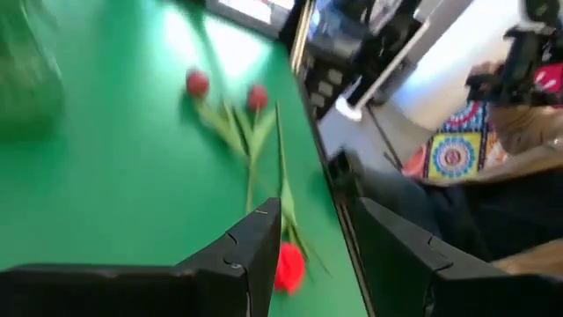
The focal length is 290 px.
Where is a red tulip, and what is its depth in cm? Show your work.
Pixel: (290, 269)
Opposite edges: (286, 291), (295, 245)
Size in the image = sqrt((295 - 286)**2 + (291 - 245)**2) = 47 px
Actual size ~ 4.6 cm
Distance = focal length * actual size / size in the image = 290 * 4.6 / 47 = 28.4 cm
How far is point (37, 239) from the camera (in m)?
0.21
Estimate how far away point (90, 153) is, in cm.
27.8
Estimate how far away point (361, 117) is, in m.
2.80
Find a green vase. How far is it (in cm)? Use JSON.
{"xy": [30, 78], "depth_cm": 22.8}
